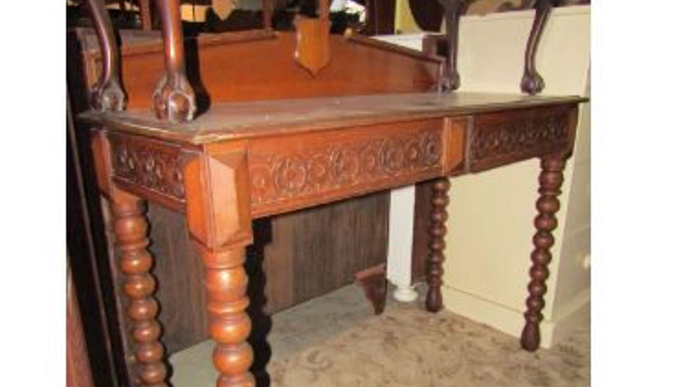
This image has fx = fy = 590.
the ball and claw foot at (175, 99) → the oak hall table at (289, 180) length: 245 millimetres
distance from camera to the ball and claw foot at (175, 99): 1040 millimetres
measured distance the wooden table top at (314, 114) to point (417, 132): 255 millimetres
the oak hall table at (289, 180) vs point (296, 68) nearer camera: The oak hall table at (289, 180)
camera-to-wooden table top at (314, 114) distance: 1149 millimetres
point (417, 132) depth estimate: 1278 millimetres
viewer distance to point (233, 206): 991 millimetres
